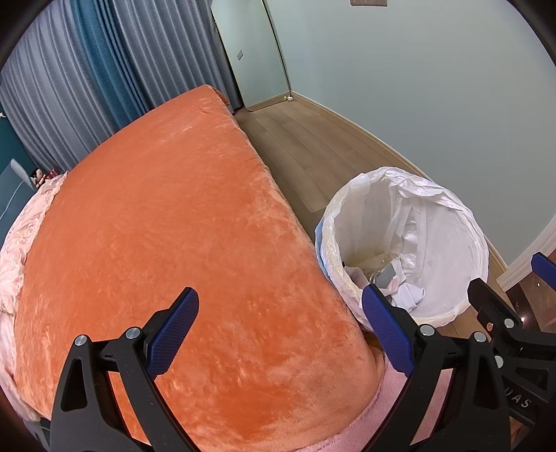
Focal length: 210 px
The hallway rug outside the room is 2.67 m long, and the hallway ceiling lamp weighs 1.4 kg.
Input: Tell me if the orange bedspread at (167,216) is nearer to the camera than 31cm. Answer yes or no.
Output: no
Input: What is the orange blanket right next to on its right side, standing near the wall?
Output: A bin with a white liner
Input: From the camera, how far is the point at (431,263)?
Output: 34.3cm
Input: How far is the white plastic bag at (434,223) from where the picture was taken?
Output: 30.9cm
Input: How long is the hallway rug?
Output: The hallway rug is 2.67 m long.
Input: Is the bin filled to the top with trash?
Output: No, it's mostly empty
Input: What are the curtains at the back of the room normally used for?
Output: They are used to cover a window and block out light.
